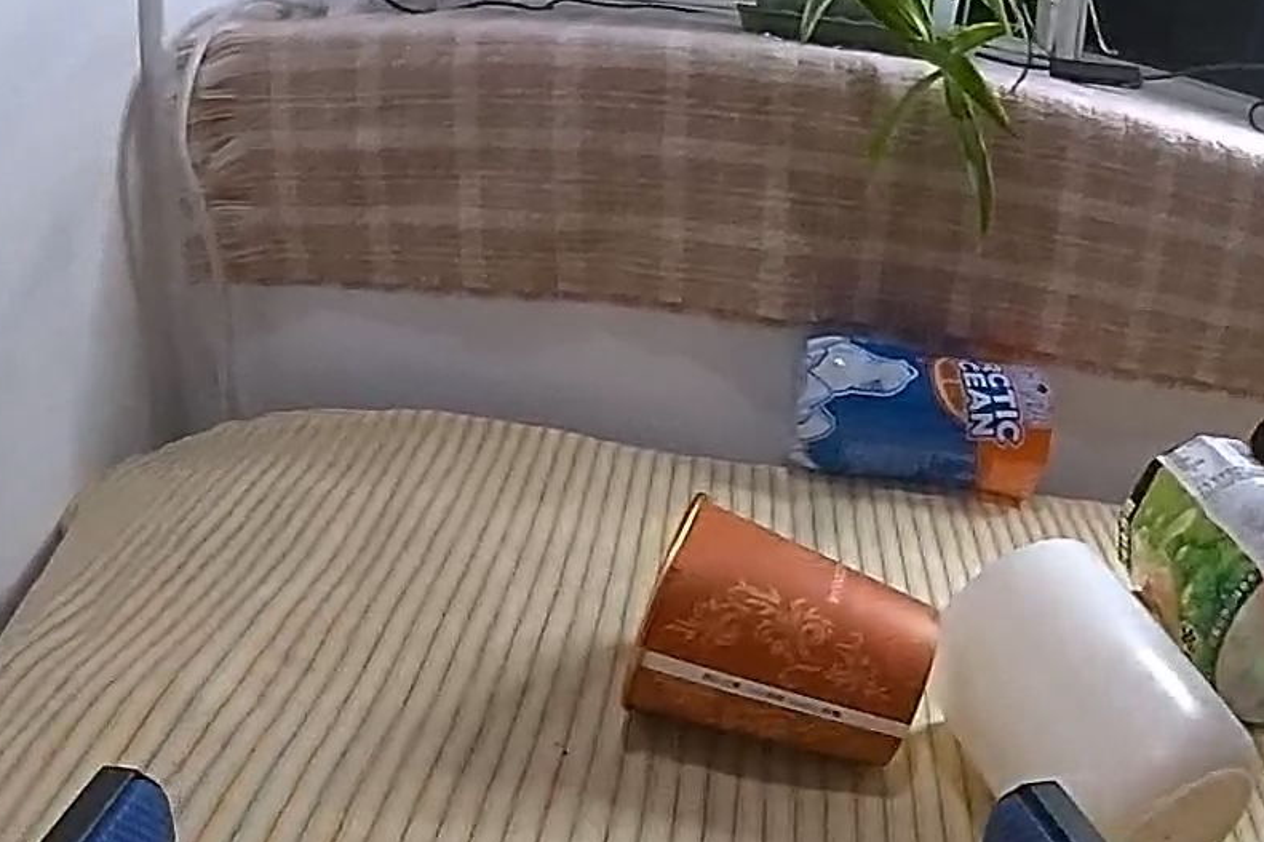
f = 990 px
> Reading this photo right to left, which comes first, the white cup at x=1093, y=703 or the orange cup at x=782, y=636?
the white cup
> If you crop this photo from the top edge downward, is the plaid-covered sill at x=726, y=197 the last of the two to be cut away, compared with the orange cup at x=782, y=636?
no
> If the white cup at x=1093, y=703 is tapped gently on its right side as the camera sees it, so it shifts a bit, are the plaid-covered sill at x=726, y=197 and the white cup at x=1093, y=703 further apart or closer together afterwards?
closer together
> In a camera frame with z pointing forward, is the z-offset from the plaid-covered sill at x=726, y=197 to the white cup at x=1093, y=703 positive or negative?
negative
